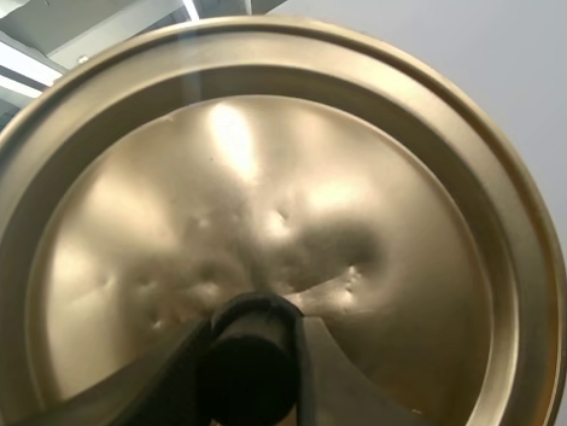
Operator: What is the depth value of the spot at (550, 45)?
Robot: 13.7 inches
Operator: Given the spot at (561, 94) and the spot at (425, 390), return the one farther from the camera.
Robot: the spot at (561, 94)
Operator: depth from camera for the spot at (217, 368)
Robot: 4.2 inches
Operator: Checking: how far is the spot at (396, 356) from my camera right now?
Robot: 5.9 inches
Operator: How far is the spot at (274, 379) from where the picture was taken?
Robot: 4.2 inches
